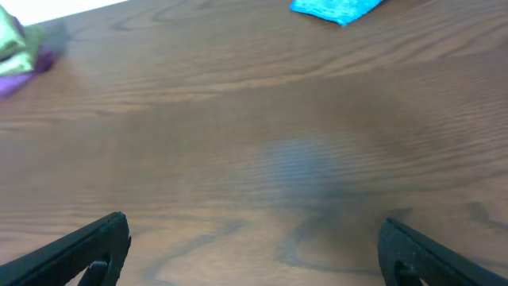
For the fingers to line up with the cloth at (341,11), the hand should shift 13.2 centimetres right.
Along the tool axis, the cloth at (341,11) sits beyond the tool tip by 35.9 centimetres.
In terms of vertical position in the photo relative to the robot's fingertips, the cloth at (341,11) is further up.
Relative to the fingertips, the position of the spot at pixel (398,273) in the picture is lower.
